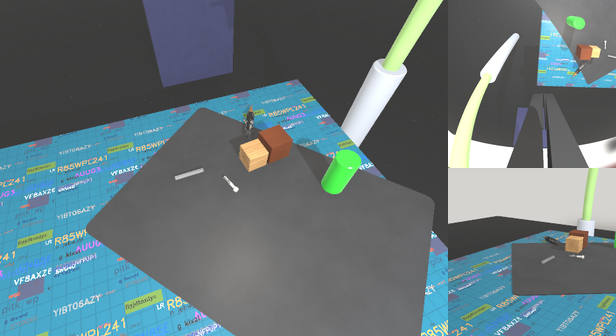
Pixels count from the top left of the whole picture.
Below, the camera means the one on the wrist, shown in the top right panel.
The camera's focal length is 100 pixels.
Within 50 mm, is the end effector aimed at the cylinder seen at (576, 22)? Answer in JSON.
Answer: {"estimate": false}
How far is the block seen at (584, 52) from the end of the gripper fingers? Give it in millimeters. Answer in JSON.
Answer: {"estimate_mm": 366}
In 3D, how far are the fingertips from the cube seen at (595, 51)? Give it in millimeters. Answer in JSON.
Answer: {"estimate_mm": 405}
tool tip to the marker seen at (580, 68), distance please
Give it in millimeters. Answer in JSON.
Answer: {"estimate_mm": 432}
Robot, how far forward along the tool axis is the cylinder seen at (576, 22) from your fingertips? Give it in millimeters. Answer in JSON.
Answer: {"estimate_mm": 272}
